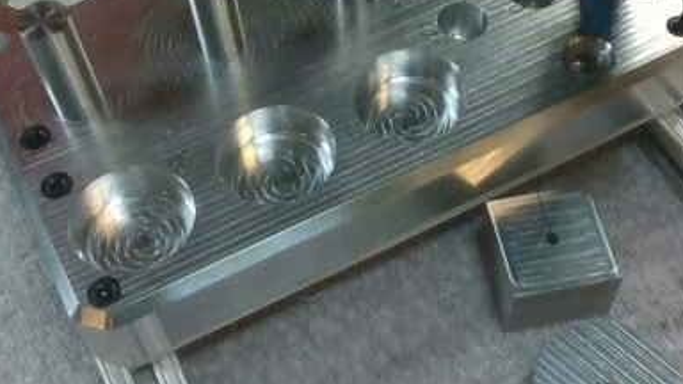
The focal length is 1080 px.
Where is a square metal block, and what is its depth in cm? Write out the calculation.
Pixel: (545, 246)
Opposite edges: (540, 192), (561, 320)
Size in the image = √((561 - 540)² + (320 - 192)²) = 130 px
Actual size ≈ 4.6 cm
Distance = focal length · actual size / size in the image = 1080 · 4.6 / 130 = 38.2 cm
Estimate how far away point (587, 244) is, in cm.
38.0
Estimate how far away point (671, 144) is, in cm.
41.8
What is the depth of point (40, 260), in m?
0.413
